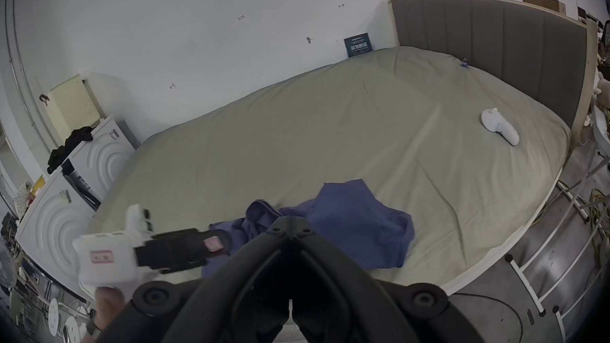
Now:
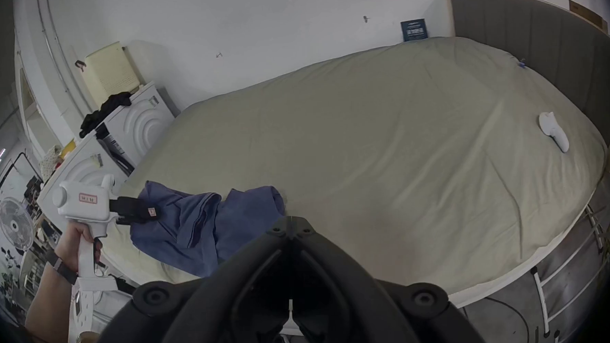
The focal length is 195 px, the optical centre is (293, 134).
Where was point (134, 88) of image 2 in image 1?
[95, 123]
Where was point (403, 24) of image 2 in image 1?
[346, 40]
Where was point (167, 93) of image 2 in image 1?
[127, 126]
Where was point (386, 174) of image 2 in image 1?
[313, 194]
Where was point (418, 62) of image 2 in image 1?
[357, 78]
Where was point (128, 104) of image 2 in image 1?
[90, 139]
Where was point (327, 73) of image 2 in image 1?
[271, 97]
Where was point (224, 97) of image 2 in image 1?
[179, 127]
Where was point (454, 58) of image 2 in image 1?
[394, 68]
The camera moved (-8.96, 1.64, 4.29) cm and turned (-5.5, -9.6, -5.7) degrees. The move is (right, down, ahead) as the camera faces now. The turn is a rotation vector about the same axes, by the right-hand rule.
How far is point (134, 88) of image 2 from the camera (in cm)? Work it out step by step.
Match in image 1: (95, 123)
Lens distortion: too large to triangulate
Depth ≈ 123.3 cm
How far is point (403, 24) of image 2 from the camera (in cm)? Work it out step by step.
Match in image 1: (346, 40)
Lens distortion: too large to triangulate
Depth ≈ 95.7 cm
